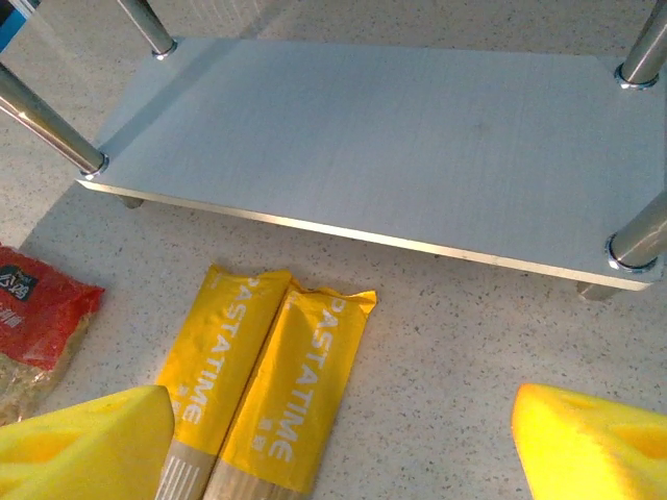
In an image editor, if I drag the yellow spaghetti pack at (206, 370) horizontally until it overlaps the gripper, which direction, right or left, do I drag? Right.
From the camera's view, if a tape measure were pulled out from the gripper to reach the yellow spaghetti pack, which way would it extend, left or right? Left.
The wide red bag at (47, 307) would linger in the frame longest under a pan in which direction, right or left? Left.
For someone facing the lens head-on, which arm, left or right, could reach the wide red bag at (47, 307) without crossing their body? Right.
